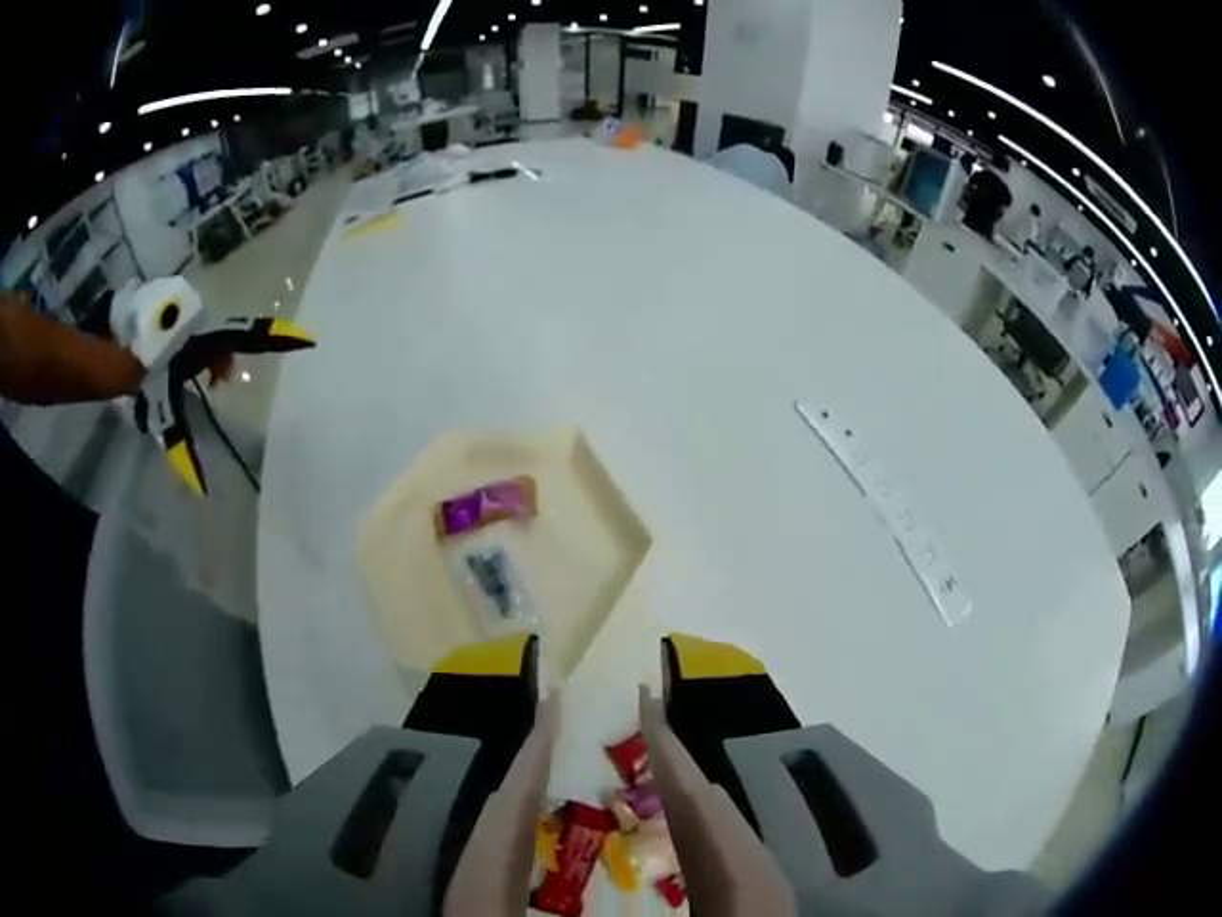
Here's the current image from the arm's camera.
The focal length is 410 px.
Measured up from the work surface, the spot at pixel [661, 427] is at 0 mm.
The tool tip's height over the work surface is 154 mm.
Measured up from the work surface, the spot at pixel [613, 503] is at 23 mm.
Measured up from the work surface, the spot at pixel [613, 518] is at 16 mm.
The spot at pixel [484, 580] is 18 mm above the work surface.
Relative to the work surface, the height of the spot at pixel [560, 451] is 16 mm.
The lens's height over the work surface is 290 mm.
